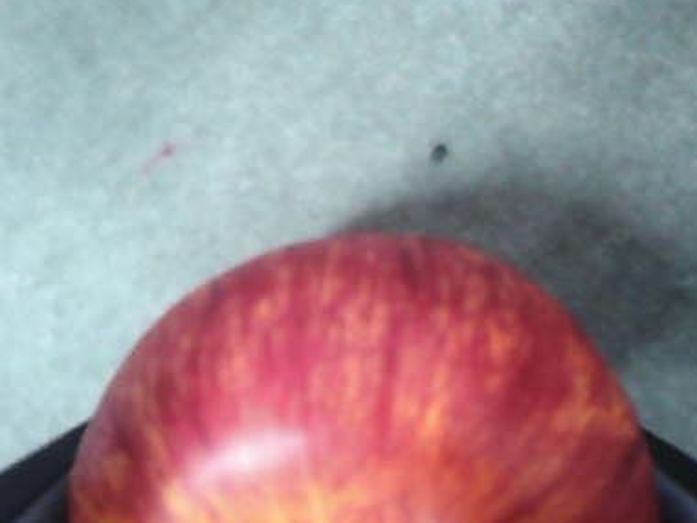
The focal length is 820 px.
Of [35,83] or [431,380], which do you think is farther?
[35,83]

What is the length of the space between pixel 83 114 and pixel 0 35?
0.020 meters

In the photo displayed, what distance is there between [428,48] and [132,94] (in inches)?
2.07

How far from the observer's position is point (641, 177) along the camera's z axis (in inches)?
5.34

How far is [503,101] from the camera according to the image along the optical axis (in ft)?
0.451

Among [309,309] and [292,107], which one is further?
[292,107]

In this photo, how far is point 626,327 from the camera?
13.9cm

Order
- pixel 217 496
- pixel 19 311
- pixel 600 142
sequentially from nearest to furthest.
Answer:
pixel 217 496, pixel 600 142, pixel 19 311

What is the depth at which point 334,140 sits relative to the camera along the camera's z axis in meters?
0.143

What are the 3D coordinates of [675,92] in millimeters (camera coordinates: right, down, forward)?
(53, -27, 133)

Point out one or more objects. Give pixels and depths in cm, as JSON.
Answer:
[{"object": "apple", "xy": [365, 479], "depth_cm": 7.9}]

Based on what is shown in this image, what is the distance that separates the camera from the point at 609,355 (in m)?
0.141

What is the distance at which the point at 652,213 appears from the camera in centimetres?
13.6

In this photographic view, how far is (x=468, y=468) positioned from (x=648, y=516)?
0.024m

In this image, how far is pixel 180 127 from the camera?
0.147 meters

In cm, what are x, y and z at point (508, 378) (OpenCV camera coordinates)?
(1.6, 1.2, 8.3)

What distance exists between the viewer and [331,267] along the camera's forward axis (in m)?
0.090

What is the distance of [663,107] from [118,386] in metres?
0.095
